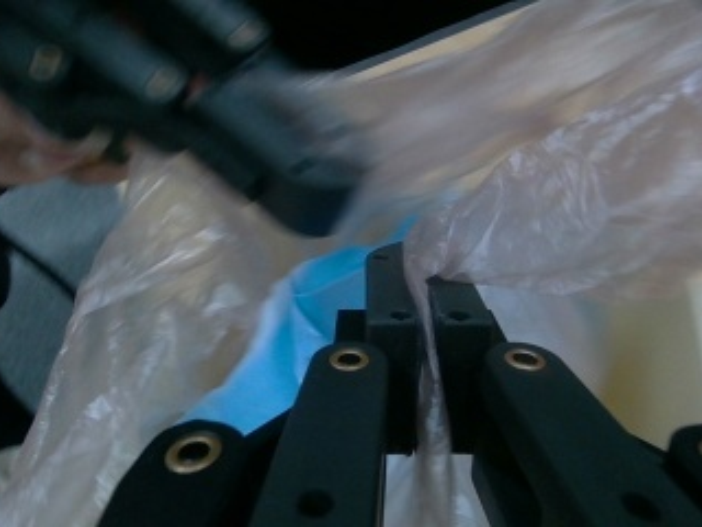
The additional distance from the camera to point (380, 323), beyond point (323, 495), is 3.0 cm.
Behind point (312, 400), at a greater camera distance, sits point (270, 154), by 5.6 cm.
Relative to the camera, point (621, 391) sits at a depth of 25.5 cm.
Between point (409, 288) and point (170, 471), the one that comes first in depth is point (170, 471).
